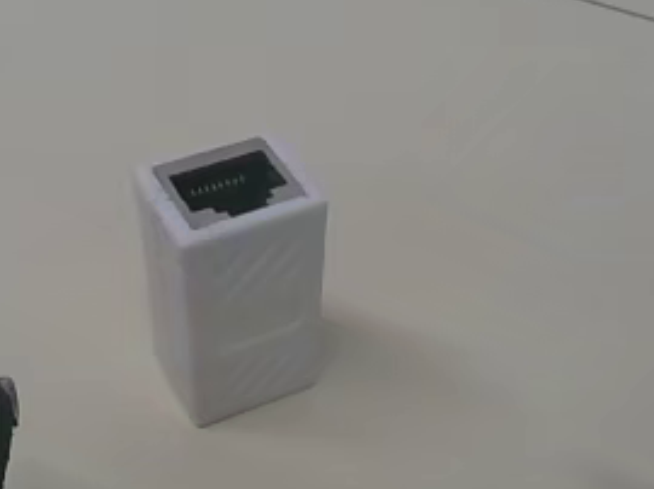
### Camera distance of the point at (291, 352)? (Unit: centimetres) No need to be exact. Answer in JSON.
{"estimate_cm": 13}

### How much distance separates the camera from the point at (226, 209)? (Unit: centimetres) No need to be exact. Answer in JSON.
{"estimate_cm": 13}

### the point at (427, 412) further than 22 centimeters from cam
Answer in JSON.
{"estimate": false}

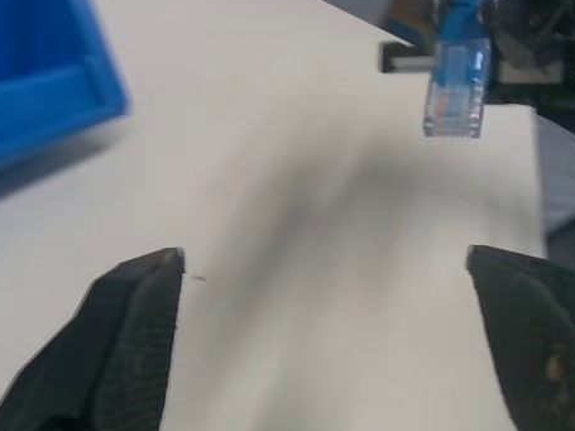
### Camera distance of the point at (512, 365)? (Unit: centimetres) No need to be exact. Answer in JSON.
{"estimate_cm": 8}

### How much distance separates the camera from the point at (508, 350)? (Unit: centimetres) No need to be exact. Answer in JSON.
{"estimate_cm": 8}

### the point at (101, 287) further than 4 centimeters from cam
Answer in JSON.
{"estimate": true}

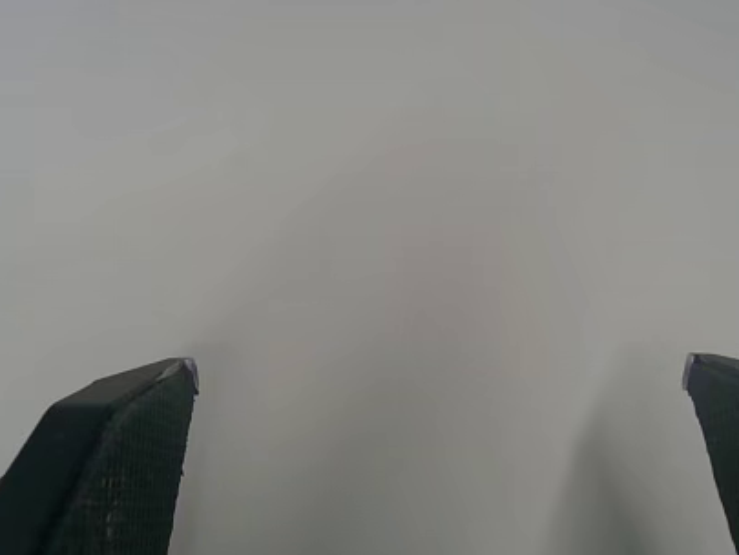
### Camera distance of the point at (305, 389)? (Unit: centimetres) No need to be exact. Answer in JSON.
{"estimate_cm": 11}

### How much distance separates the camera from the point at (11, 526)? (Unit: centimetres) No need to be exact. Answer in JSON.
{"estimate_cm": 6}

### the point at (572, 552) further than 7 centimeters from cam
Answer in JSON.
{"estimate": true}

